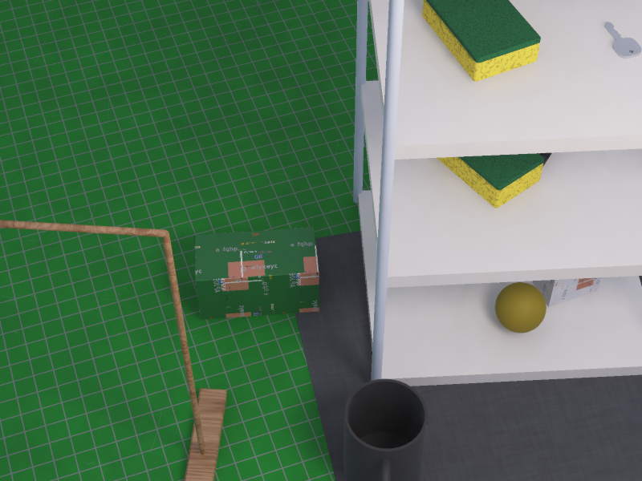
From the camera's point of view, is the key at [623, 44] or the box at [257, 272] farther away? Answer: The box is further.
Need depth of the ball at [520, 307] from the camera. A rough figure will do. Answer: Estimated at 1.3m.
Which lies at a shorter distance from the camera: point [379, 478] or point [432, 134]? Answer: Looks like point [432, 134].
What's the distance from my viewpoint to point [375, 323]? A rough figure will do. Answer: It's roughly 1.2m from the lens.
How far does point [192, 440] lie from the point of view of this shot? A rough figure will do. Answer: I'd estimate 1.3m.
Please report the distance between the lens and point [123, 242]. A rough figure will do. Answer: About 1.5m from the camera.
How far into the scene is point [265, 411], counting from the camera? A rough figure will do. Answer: 1.3m.
